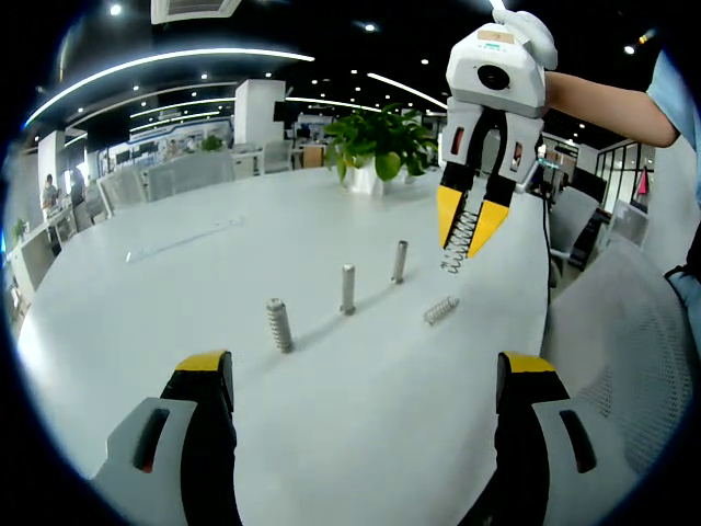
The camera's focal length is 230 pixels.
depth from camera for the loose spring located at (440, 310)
Approx. 24.9cm.
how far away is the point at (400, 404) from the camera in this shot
Approx. 15.5cm.
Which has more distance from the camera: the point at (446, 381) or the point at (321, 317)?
The point at (321, 317).
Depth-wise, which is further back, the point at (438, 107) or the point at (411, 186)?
The point at (438, 107).
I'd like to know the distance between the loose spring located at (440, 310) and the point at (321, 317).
Approx. 13.4cm.
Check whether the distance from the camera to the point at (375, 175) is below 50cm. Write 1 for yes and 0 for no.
0
